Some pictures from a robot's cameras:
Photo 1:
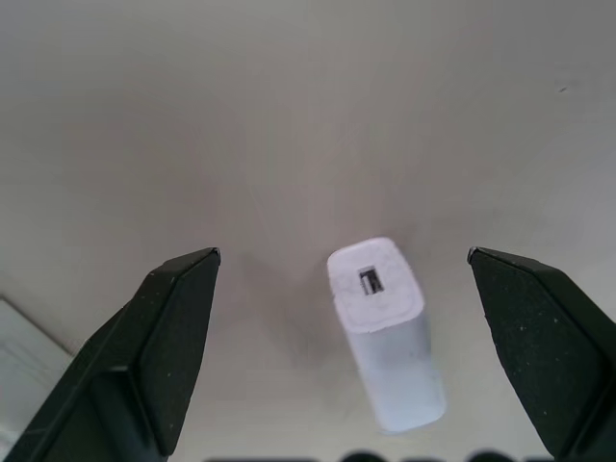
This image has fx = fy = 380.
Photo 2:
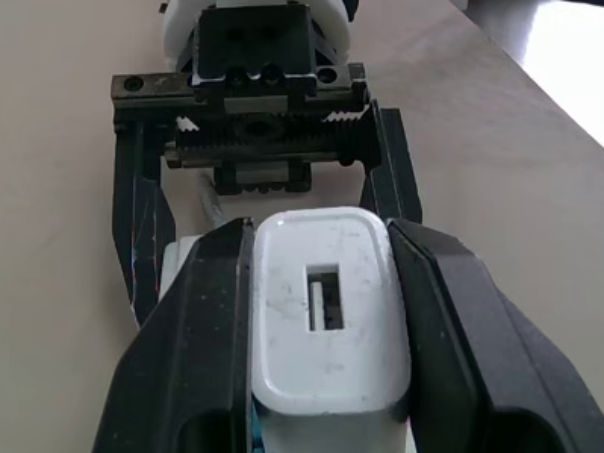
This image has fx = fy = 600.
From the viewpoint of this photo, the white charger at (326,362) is eight centimetres away.
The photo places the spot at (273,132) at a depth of nineteen centimetres.
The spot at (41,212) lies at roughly twenty-two centimetres from the camera.
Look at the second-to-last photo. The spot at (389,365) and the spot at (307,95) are seven centimetres apart.
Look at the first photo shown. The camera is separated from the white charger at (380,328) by nine centimetres.
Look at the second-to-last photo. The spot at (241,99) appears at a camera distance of ten centimetres.
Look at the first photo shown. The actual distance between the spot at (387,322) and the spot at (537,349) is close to three centimetres.
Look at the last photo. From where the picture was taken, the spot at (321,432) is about eight centimetres away.
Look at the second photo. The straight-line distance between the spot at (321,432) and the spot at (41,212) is eighteen centimetres.
